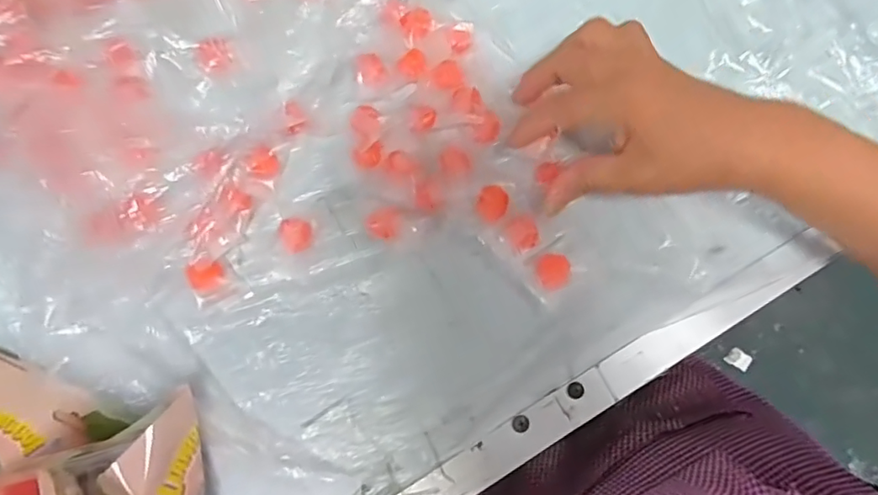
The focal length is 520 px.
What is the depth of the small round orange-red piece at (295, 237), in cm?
33.3
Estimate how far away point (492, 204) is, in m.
0.331
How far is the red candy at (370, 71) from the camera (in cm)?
35.4
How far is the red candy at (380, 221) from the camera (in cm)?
33.5
